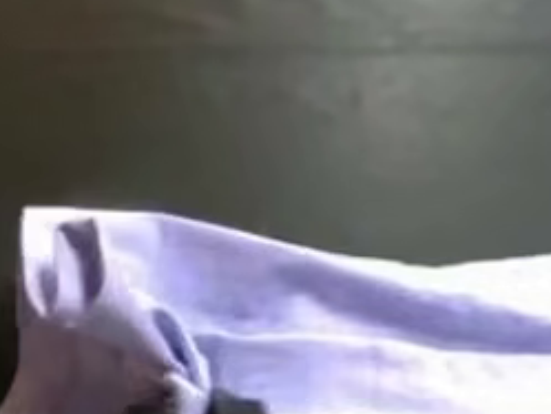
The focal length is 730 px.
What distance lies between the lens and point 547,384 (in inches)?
10.12

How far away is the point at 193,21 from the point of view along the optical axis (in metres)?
0.38

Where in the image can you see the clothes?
(120, 330)

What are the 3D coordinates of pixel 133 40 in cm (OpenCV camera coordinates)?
(-7.2, -8.3, 36.3)

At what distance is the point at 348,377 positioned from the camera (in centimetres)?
25.1

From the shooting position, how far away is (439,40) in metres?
0.37

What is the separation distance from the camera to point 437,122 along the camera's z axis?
320 millimetres

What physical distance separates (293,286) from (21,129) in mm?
140

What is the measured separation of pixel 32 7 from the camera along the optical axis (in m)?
0.39

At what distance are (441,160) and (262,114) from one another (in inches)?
3.01

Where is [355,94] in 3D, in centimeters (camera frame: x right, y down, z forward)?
(3.4, -4.9, 33.3)

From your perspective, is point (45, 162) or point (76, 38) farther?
point (76, 38)

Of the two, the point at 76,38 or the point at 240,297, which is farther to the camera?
the point at 76,38

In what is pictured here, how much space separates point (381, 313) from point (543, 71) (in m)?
0.16

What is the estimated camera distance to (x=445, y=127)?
31.8 centimetres

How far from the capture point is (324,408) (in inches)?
9.67

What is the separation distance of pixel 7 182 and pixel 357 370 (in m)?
0.15
